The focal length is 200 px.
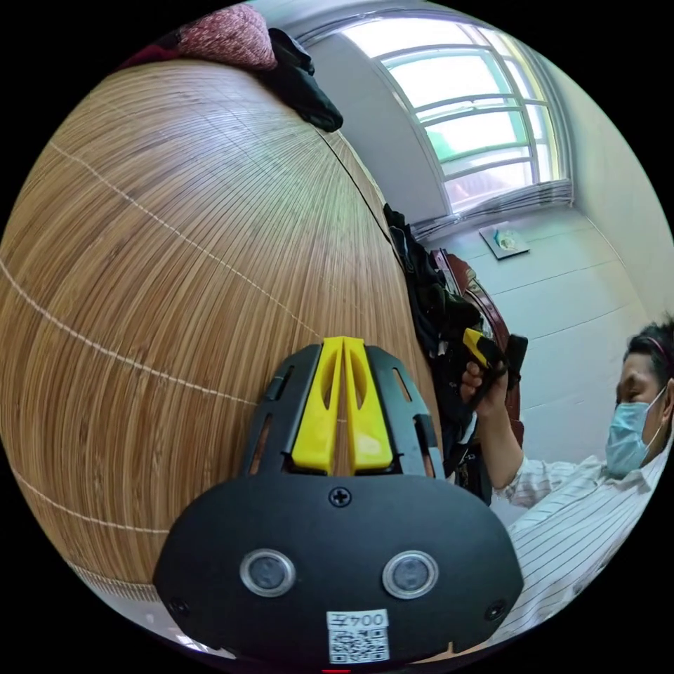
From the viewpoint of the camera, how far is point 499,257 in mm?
3259

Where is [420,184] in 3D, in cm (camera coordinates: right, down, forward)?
(168.0, -340.0, 321.4)

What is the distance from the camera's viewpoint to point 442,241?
171.15 inches

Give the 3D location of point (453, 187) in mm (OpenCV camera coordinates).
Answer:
(2569, -3608, 3242)

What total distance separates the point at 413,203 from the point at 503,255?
2343mm

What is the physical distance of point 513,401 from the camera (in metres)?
2.135

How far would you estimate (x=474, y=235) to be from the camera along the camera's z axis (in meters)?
3.854

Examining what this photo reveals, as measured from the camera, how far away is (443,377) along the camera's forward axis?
1547mm

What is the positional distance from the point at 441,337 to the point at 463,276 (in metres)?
2.984

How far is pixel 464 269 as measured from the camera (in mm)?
3566

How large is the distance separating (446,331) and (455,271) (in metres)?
3.059

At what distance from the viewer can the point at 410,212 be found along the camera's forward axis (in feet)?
12.586

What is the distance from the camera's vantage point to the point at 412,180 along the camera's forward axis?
3.134 metres

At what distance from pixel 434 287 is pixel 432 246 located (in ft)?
12.933

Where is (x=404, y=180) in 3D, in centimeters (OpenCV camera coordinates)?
(131.8, -341.2, 317.0)

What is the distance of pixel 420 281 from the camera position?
5.140 ft
